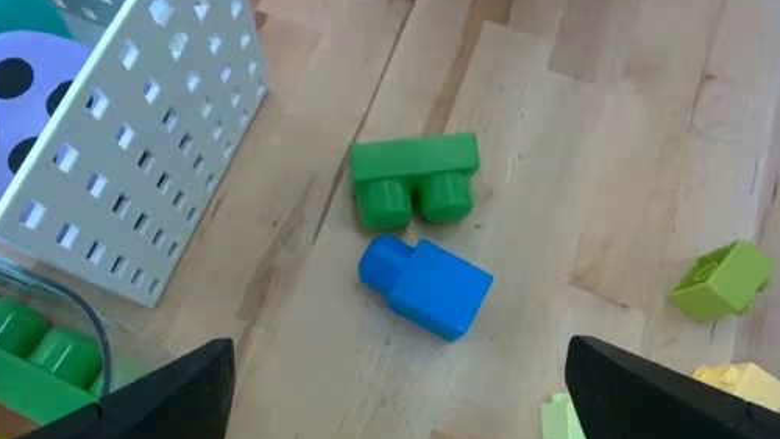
Q1. Tell me if the gripper is on the right or left side of the green plastic building brick at (414, 177) as shown in the photo.
A1. Left.

Q2. The blue plastic building brick at (426, 285) right or left of gripper?
A2. Right.

Q3. Image-space vertical direction needed to move the green plastic building brick at (414, 177) onto the blue plastic building brick at (426, 285): up or down?
A3. Down.

